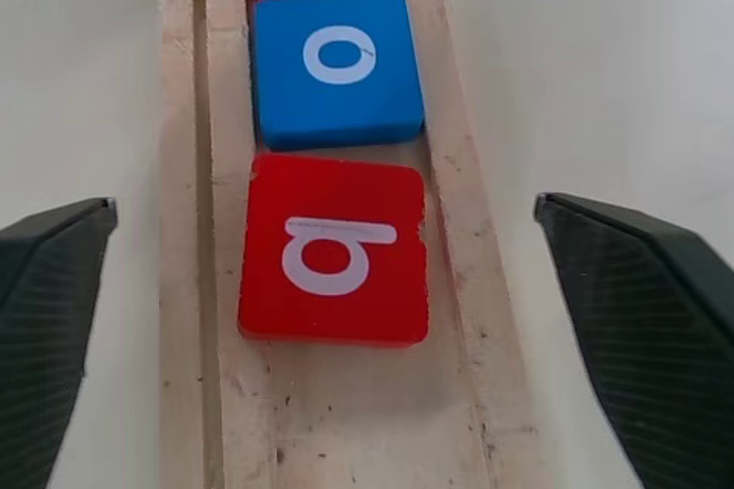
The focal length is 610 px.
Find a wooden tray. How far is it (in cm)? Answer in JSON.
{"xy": [289, 437], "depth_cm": 10.7}
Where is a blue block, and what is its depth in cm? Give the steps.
Pixel: (347, 37)
Edge pixels: (254, 74), (414, 64)
Size in the image = √((414 − 254)² + (74 − 64)²) = 160 px
Physical size ≈ 3.4 cm
Depth = focal length × physical size ÷ size in the image = 610 × 3.4 ÷ 160 = 13.0 cm
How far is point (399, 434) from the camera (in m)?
0.11
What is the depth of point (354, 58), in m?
0.13
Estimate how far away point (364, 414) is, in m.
0.11
